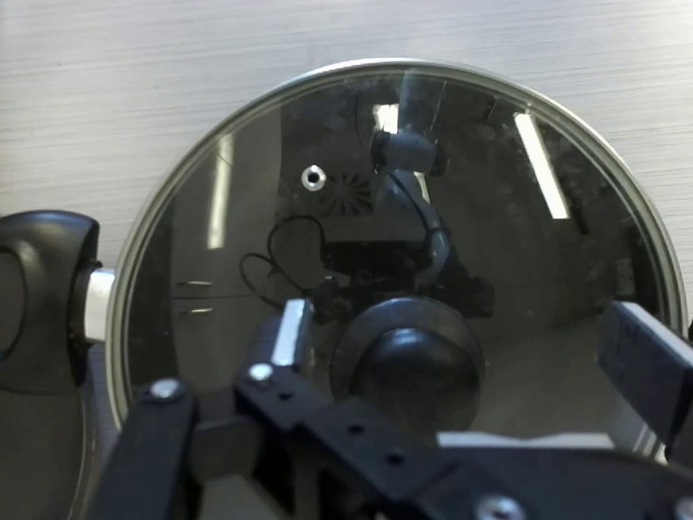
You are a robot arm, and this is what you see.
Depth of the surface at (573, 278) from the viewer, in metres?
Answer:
0.228 m.
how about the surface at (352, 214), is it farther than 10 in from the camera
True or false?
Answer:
False.
